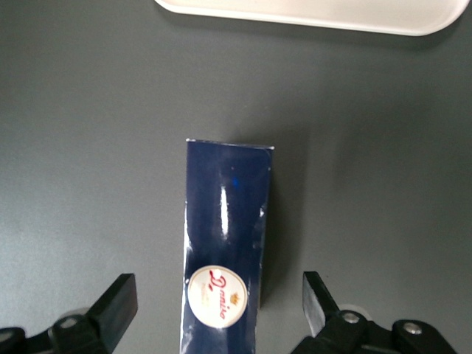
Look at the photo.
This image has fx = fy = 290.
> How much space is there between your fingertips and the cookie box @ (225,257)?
41 millimetres
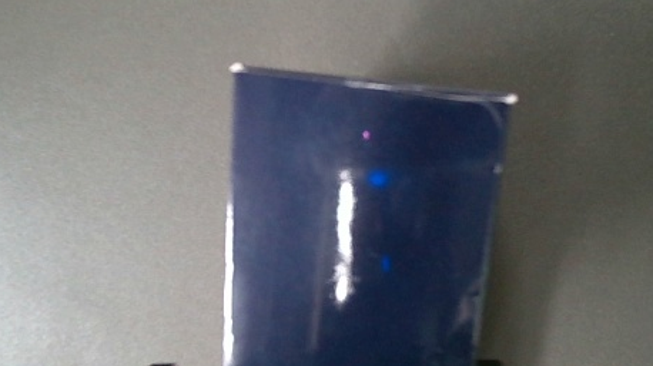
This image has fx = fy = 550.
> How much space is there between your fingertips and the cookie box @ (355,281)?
62 millimetres
